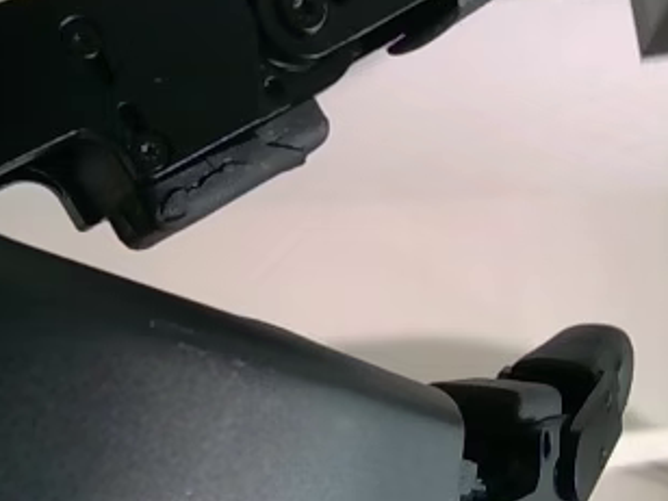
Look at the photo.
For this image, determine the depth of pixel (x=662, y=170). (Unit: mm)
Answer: About 758 mm
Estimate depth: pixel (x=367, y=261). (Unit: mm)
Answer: About 1198 mm
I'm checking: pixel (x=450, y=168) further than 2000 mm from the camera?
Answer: No
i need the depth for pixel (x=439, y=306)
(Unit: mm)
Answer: About 1208 mm
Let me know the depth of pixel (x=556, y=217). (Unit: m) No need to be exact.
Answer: About 1.26 m
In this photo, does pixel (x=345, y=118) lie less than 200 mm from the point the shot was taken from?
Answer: No
